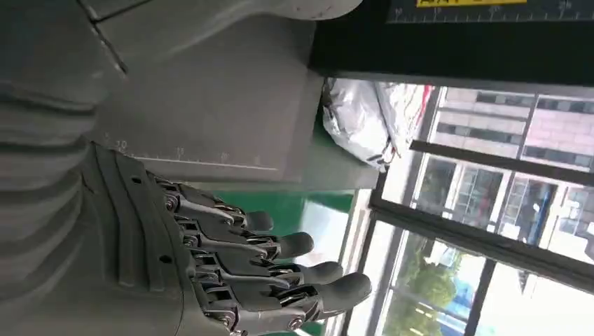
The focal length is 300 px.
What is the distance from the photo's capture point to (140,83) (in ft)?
0.722
